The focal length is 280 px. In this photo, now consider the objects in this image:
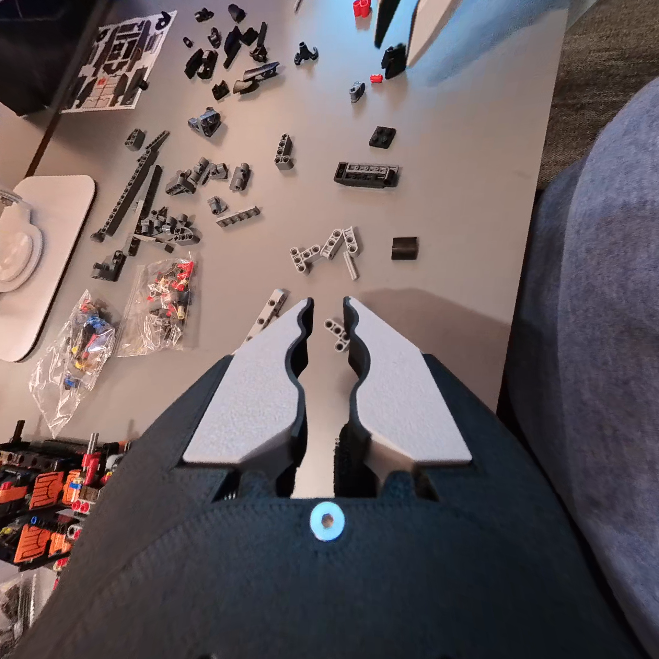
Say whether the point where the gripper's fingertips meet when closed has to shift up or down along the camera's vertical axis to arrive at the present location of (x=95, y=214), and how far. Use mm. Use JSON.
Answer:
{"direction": "up", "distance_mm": 115}

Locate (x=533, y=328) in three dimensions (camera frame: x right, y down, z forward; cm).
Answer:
(11.9, -0.1, 16.1)

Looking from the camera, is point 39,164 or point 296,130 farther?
point 39,164

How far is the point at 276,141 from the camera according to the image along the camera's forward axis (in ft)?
0.84

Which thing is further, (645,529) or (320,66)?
(320,66)

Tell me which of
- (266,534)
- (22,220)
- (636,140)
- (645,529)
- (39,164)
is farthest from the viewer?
(39,164)

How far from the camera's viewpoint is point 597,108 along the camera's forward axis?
916 mm

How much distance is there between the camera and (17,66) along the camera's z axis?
0.37 metres

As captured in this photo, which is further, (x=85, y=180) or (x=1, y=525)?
(x=85, y=180)

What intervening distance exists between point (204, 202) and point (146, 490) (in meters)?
0.27

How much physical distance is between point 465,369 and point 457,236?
0.09 meters

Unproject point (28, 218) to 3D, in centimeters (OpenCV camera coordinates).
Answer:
(-36.9, -13.6, 33.9)

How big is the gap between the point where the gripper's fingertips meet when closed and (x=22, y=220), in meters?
0.44

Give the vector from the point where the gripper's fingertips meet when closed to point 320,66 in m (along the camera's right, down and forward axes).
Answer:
(-0.008, -0.232, 0.108)

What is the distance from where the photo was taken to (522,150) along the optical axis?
187mm

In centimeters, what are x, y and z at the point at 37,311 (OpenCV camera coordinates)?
(-31.8, -2.0, 30.1)

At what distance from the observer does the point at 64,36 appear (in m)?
0.41

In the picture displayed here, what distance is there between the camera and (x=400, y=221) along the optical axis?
0.20m

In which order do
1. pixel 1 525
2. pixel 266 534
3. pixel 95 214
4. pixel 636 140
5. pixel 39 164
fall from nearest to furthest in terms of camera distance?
pixel 266 534 < pixel 636 140 < pixel 1 525 < pixel 95 214 < pixel 39 164

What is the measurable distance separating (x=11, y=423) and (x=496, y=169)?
48.7 centimetres

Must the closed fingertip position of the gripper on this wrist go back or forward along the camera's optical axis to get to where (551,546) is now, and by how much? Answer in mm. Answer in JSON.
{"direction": "back", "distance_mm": 102}

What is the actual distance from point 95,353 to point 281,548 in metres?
0.28

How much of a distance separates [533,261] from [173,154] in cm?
35.0

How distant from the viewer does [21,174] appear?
0.39 metres

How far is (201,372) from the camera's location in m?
0.23

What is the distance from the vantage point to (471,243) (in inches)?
7.24

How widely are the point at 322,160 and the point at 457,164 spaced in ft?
0.35
